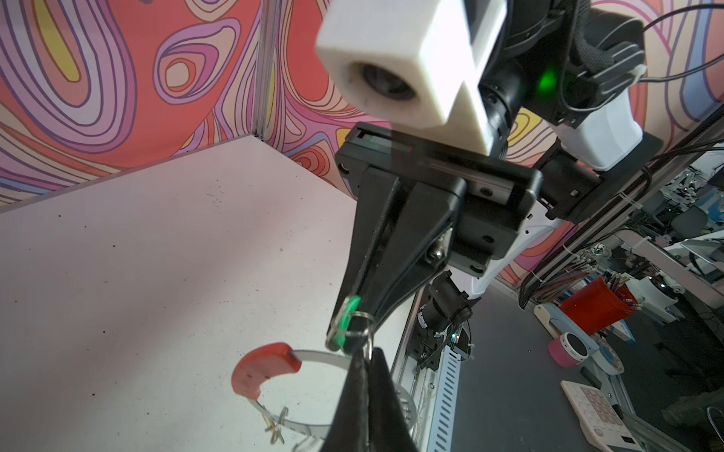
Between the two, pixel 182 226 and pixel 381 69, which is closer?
pixel 381 69

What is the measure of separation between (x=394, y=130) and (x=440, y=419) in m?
0.498

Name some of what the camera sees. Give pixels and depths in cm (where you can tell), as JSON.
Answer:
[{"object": "red curved segment", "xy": [262, 367], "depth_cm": 12.3}, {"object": "keyring", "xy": [313, 355]}]

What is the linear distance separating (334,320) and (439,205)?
0.219ft

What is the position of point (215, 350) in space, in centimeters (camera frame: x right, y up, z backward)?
(-23.7, -19.2, -40.2)

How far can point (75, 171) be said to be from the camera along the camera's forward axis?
0.526 meters

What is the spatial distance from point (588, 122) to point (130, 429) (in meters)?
0.618

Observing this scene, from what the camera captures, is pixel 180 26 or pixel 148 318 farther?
pixel 180 26

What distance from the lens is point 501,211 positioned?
125 mm

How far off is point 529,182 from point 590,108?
126mm

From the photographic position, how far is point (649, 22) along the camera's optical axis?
460mm

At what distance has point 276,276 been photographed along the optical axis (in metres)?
0.532

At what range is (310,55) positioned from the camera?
2.436 feet

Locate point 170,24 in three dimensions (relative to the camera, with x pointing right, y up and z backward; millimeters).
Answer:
(-426, 405, -553)

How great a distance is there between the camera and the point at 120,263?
442mm

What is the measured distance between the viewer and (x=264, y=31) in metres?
0.751

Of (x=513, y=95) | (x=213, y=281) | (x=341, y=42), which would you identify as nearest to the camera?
(x=341, y=42)

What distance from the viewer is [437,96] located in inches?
2.57
